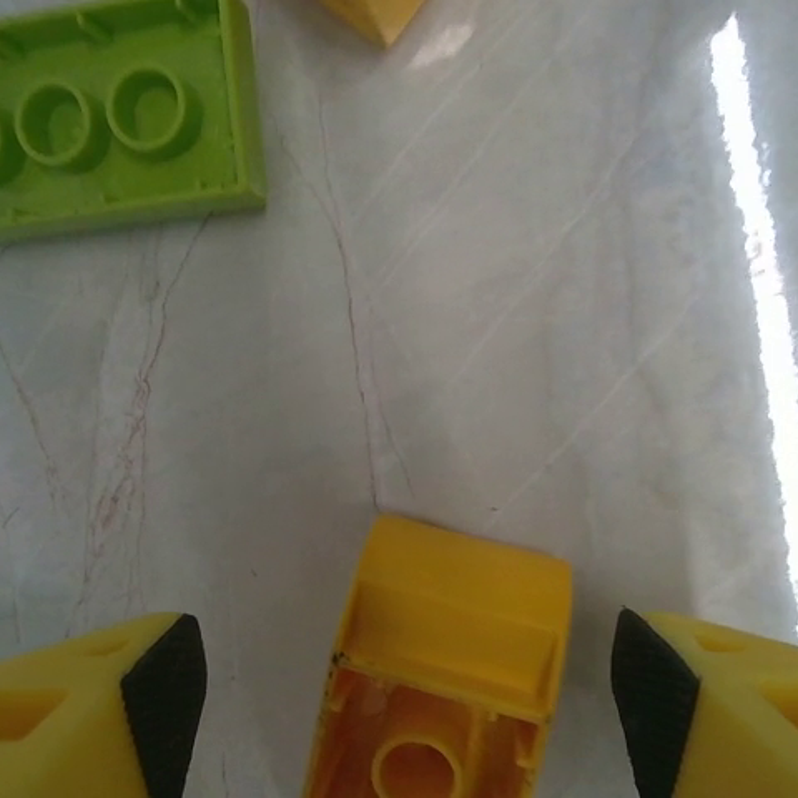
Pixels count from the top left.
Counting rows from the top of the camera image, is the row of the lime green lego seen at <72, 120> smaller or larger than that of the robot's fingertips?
Smaller.
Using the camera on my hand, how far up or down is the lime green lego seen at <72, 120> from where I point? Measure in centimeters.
Up: 6.7 cm.
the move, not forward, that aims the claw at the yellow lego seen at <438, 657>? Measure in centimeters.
Right: 0.4 cm, down: 0.0 cm.
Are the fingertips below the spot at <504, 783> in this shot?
No.
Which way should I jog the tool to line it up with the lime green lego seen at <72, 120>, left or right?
Left.
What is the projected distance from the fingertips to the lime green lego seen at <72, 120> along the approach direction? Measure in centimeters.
~4.7 cm.
